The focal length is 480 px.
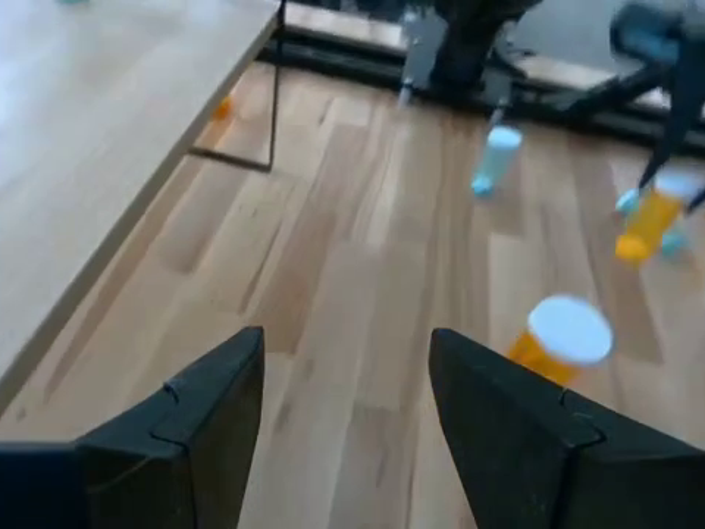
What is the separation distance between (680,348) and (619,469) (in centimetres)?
39.7

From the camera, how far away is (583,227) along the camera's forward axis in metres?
0.461

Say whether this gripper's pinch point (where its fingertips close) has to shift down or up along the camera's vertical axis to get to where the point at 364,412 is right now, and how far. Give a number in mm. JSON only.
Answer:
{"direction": "down", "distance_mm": 74}

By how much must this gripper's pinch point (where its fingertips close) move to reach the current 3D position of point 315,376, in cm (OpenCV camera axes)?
(-2.6, 5.5, 20.4)

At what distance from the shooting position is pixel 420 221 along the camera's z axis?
429mm

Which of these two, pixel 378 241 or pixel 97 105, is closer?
pixel 97 105

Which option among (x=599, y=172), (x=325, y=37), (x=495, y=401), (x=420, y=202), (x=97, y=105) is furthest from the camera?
(x=325, y=37)

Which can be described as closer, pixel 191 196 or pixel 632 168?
pixel 191 196

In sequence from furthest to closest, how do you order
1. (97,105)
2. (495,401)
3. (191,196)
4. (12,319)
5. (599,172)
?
(599,172)
(191,196)
(97,105)
(12,319)
(495,401)

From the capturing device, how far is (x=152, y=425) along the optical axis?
0.196 ft

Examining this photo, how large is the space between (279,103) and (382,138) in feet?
0.395

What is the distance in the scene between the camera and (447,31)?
53.8cm

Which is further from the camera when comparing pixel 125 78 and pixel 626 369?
pixel 626 369

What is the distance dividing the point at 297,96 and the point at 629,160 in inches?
14.74

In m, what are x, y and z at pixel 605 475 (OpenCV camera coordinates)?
(0.029, 0.024, 0.057)

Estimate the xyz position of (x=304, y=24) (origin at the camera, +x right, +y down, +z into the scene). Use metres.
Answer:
(-0.065, -0.323, 0.636)

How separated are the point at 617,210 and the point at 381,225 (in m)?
0.243

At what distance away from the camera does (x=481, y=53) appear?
0.533 m

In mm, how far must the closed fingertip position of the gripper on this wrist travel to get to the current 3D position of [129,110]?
191

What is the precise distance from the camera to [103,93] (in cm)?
23.6

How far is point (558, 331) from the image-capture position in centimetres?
28.8

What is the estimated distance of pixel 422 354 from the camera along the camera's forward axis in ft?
1.112

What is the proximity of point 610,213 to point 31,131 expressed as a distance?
0.482 m

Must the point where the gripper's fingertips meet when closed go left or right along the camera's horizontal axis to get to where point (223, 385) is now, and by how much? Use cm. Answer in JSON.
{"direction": "left", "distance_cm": 2.1}

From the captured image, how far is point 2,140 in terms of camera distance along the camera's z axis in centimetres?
20.1

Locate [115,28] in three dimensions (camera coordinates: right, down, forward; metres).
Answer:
(-0.146, -0.145, 0.280)

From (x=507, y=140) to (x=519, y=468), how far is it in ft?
1.290
